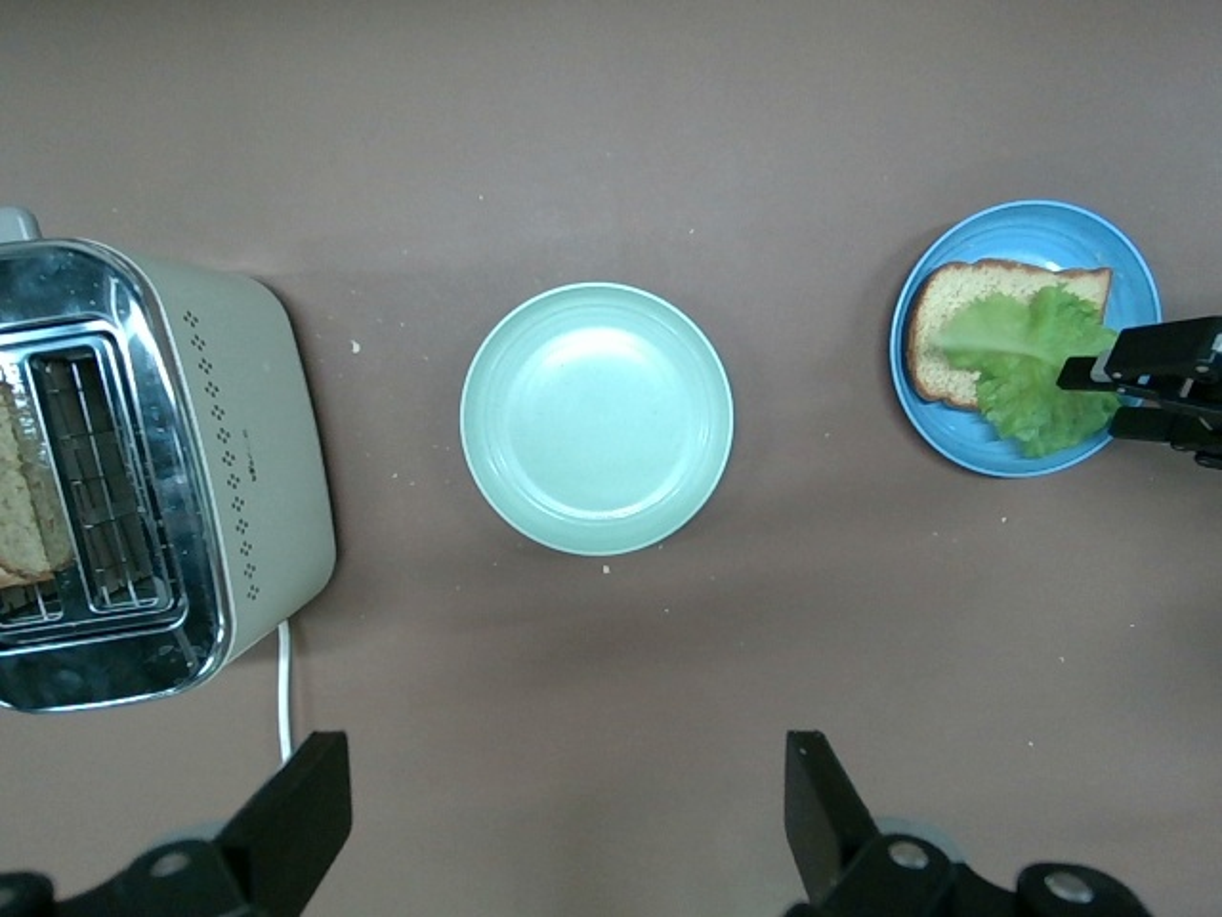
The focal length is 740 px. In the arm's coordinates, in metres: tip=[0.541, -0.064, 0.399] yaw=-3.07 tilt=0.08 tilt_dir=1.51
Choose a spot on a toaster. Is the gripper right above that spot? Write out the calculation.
Toaster: at (155, 381)
Going straight down, the gripper lands at: (609, 459)
Error right in the picture ≈ -0.226 m
Error up in the picture ≈ 0.074 m
Picture right, in the arm's axes = (cos(yaw), sin(yaw)) = (cos(-3.07), sin(-3.07)) = (-0.997, -0.072)
Picture up, in the arm's axes = (-sin(yaw), cos(yaw)) = (0.072, -0.997)
Move = error right * picture right + error up * picture up = -0.226 * (-0.997, -0.072) + 0.074 * (0.072, -0.997) = (0.231, -0.058) m
Target = tip + move = (0.541, -0.064) + (0.231, -0.058) = (0.772, -0.122) m
Length of the move = sqrt(0.231^2 + (-0.058)^2) = 0.238 m
Lined up (within 0.02 m)? 0.238 >= 0.02, so no
